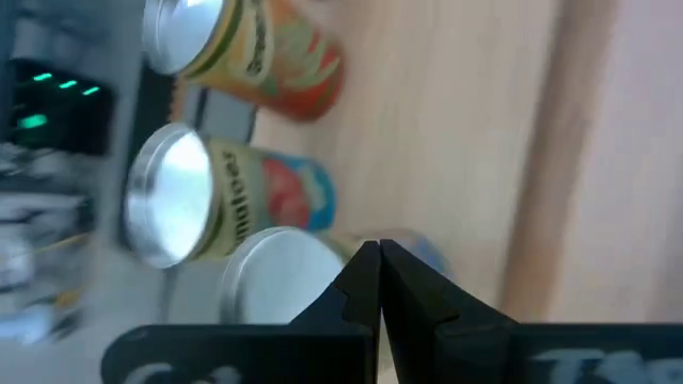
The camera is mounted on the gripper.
Distance from the fingertips to the silver lid at (169, 193): 11.4 centimetres.
